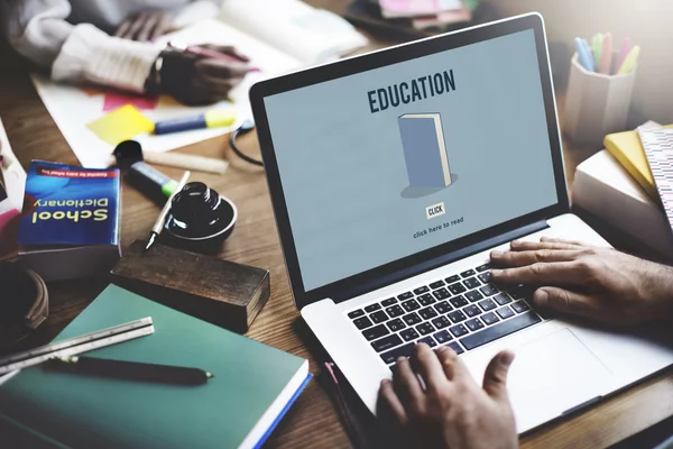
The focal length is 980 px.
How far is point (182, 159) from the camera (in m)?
1.347
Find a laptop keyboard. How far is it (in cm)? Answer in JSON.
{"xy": [444, 315], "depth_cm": 108.9}
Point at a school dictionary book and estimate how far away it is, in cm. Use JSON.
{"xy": [70, 221], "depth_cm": 115.0}
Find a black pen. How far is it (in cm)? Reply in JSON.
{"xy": [135, 370], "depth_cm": 101.2}
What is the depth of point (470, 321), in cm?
108.4
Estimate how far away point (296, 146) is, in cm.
108.3
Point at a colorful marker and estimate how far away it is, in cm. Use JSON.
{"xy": [195, 122], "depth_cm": 141.4}
